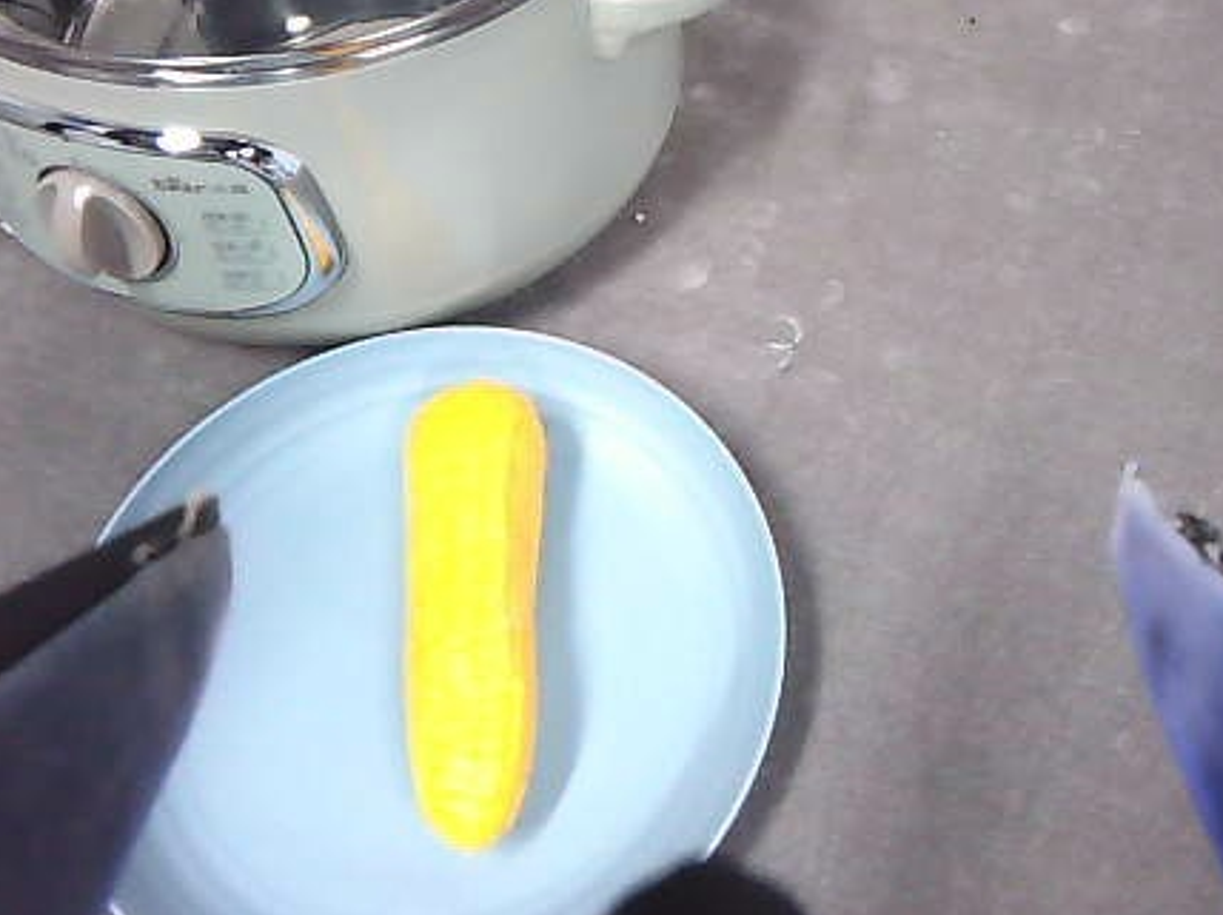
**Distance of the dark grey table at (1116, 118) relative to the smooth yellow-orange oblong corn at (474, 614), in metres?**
0.314 m

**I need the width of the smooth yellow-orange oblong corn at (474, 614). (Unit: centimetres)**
3.5 cm

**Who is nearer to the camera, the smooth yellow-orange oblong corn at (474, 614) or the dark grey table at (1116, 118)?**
the smooth yellow-orange oblong corn

